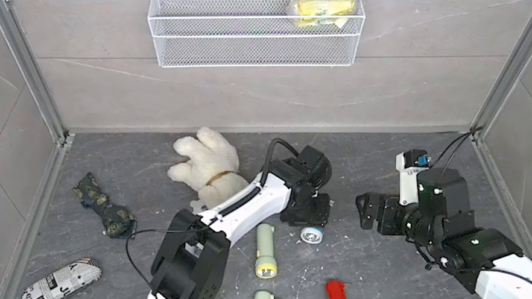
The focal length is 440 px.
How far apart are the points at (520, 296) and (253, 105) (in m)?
0.818
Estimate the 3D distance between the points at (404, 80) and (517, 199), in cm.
42.1
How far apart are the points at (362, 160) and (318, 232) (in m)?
0.299
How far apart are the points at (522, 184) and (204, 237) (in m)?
0.880
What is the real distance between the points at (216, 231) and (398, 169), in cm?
34.0
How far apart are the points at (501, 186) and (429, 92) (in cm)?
31.6
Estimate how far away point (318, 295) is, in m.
0.932
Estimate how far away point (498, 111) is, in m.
1.192
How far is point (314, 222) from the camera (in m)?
0.909
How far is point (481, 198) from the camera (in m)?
1.089
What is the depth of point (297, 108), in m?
1.212
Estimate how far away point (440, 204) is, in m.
0.620
